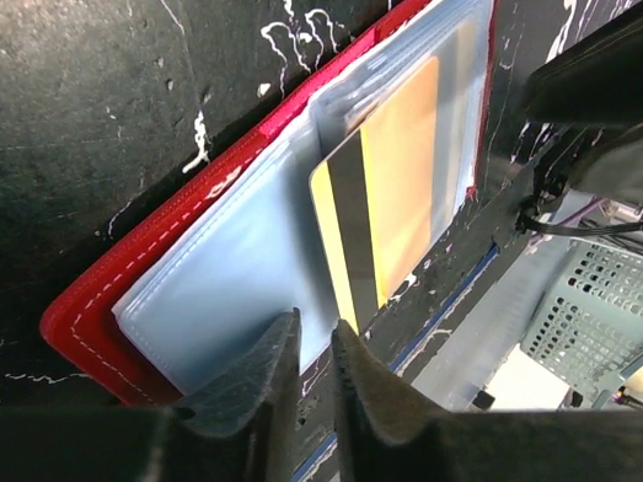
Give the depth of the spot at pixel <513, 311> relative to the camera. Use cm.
Its depth is about 60.2 centimetres.
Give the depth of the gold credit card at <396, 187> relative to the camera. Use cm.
Its depth is about 14.6 centimetres.
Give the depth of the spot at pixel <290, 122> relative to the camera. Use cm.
Its depth is about 10.9 centimetres.
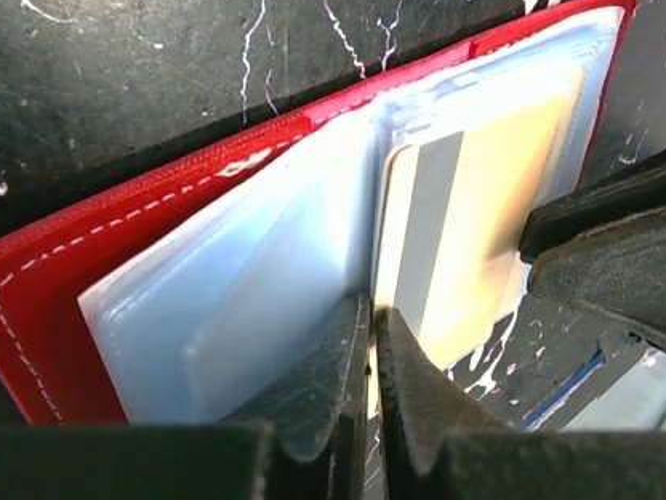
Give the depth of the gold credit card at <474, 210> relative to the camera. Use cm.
Its depth is about 15.0 centimetres.
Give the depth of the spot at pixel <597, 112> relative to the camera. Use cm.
Its depth is about 18.4 centimetres.
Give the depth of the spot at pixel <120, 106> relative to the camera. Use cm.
Its depth is about 9.0 centimetres.
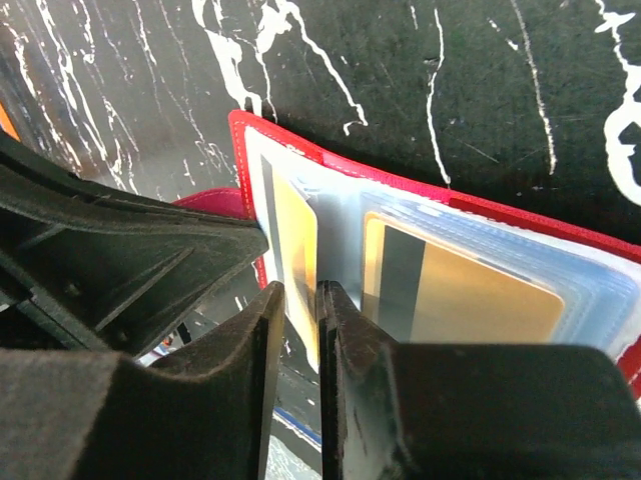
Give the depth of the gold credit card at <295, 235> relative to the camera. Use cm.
Its depth is about 16.0 centimetres.
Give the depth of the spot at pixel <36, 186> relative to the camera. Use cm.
Its depth is about 12.9 centimetres.
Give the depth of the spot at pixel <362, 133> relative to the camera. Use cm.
Its depth is about 12.6 centimetres.
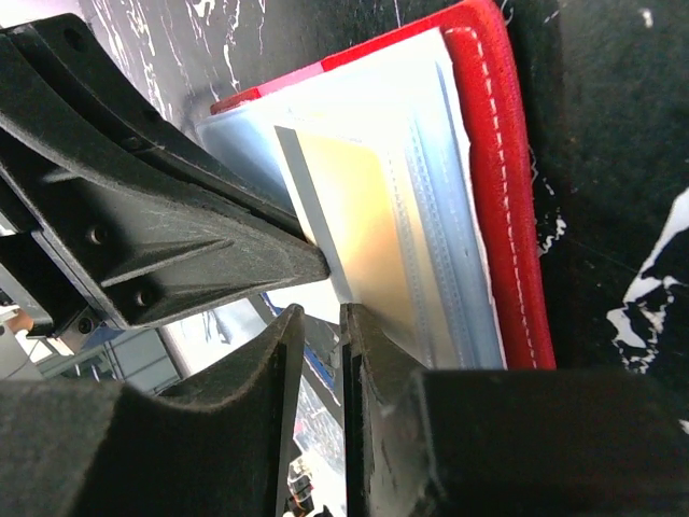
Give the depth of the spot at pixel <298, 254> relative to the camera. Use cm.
Its depth is about 14.4 centimetres.
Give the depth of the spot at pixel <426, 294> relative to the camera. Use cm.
Its depth is about 10.7 centimetres.
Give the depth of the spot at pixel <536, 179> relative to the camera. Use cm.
Its depth is about 7.8 centimetres.
